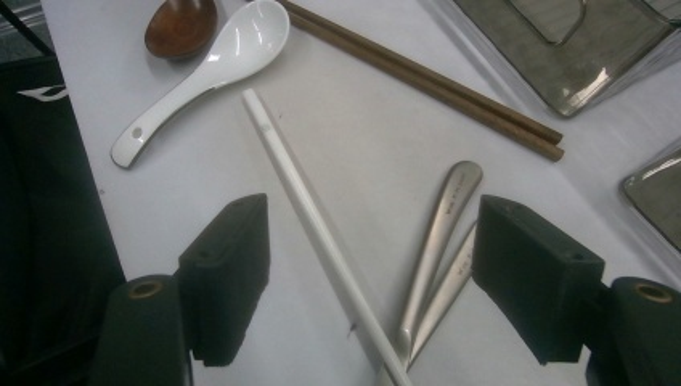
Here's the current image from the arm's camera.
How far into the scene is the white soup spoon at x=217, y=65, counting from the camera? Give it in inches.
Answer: 8.3
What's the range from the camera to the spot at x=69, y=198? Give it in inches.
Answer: 9.5
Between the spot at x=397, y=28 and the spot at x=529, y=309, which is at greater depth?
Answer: spot at x=397, y=28
